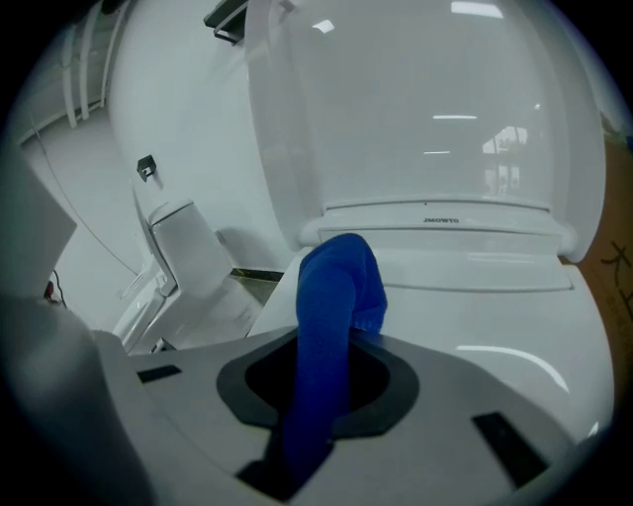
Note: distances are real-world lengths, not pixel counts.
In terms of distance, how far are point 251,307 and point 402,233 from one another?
76.6 cm

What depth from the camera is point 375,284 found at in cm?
10.6

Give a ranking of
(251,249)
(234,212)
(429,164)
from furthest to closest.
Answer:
(251,249)
(234,212)
(429,164)

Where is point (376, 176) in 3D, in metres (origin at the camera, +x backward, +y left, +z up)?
(-0.153, -0.064, 0.088)

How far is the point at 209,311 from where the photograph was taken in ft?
1.712

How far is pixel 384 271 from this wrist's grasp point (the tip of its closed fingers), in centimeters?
8.4

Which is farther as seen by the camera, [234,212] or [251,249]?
[251,249]

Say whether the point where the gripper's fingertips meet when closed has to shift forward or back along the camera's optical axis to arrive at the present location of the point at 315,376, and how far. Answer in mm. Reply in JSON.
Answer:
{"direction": "back", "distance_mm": 42}

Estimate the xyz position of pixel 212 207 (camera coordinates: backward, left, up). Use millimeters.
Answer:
(-649, 546, 237)

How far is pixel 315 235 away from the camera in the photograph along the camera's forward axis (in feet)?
0.615

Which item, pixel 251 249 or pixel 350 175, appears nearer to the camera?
pixel 350 175

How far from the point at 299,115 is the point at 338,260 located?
188mm

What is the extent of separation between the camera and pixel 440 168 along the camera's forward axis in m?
0.117

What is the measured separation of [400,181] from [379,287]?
120 mm

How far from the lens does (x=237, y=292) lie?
2.108 feet

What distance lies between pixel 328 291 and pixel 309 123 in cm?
19.4

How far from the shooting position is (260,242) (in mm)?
676

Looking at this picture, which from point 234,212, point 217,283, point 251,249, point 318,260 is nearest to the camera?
point 318,260

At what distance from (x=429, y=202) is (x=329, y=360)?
17.6 cm

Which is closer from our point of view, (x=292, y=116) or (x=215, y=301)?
(x=292, y=116)

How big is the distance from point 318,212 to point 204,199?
2.517 ft

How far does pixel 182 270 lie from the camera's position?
0.385 meters

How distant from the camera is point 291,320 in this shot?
0.131 metres

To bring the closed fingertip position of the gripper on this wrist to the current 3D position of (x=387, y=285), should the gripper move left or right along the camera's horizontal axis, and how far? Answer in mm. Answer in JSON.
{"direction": "right", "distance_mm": 68}

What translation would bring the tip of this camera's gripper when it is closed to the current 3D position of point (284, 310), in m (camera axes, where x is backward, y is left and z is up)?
(-0.034, 0.028, -0.004)

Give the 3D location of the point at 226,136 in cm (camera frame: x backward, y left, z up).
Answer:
(-38.0, 31.2, 39.4)

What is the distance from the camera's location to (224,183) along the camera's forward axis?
0.518 meters
